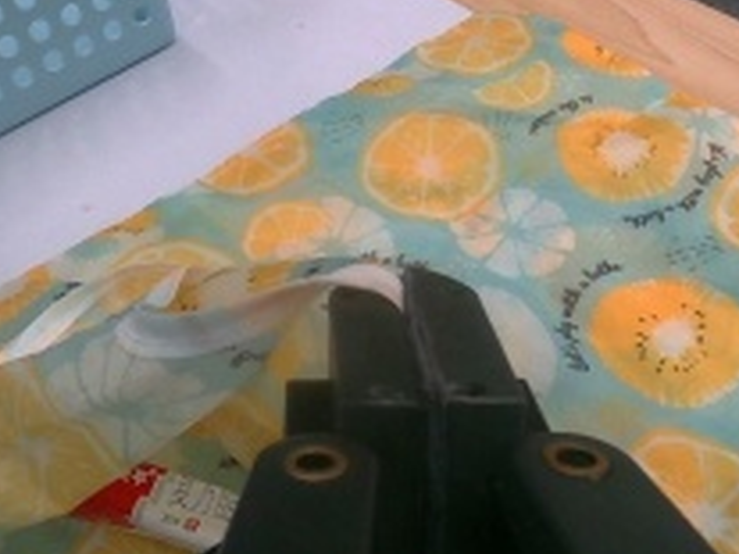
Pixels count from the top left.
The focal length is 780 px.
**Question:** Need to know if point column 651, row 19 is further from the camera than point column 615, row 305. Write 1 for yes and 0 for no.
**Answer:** 1

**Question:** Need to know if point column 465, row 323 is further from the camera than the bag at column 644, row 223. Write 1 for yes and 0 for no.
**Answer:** 0

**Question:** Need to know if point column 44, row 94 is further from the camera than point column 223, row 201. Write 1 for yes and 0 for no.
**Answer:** 1

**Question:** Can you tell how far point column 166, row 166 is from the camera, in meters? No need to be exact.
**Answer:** Point column 166, row 166 sits about 0.31 m away.

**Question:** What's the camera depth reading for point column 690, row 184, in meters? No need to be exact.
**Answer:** 0.27 m, roughly.

